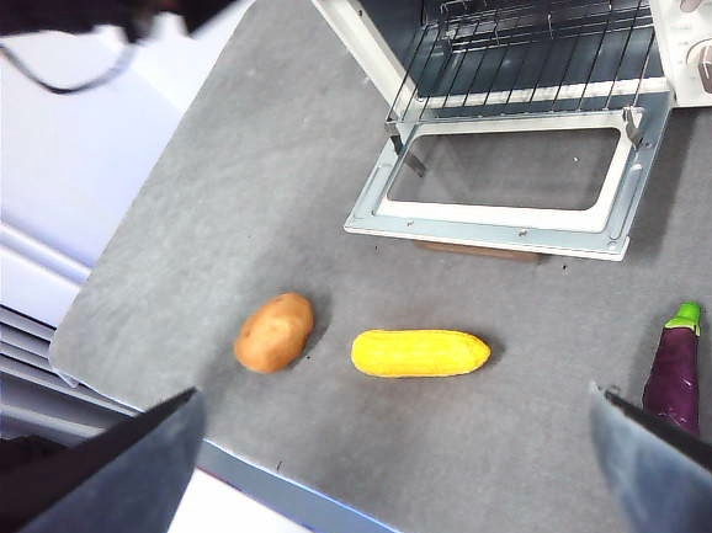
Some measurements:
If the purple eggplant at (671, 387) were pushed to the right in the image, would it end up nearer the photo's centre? no
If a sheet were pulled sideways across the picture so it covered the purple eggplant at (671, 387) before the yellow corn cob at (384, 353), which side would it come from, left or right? right
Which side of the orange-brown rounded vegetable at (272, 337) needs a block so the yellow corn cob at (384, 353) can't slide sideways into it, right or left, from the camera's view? right
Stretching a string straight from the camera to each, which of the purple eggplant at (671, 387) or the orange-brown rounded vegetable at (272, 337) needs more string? the orange-brown rounded vegetable
